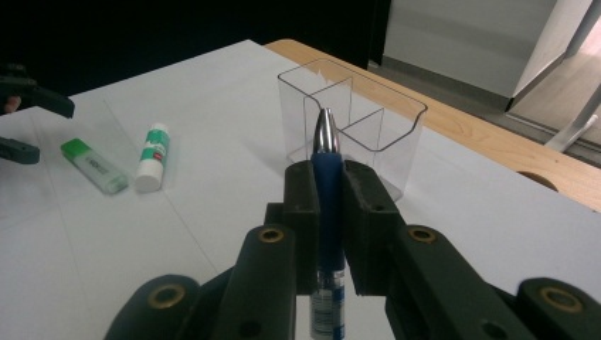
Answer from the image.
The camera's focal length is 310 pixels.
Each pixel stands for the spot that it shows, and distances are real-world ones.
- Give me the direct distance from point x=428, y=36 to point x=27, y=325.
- approximately 1.815 m
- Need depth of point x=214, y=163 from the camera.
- approximately 0.355 m
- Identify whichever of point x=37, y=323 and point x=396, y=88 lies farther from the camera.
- point x=396, y=88
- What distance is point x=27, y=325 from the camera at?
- approximately 0.229 m
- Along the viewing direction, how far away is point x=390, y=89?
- approximately 0.263 m
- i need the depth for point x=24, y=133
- approximately 0.412 m
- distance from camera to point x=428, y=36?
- approximately 1.597 m
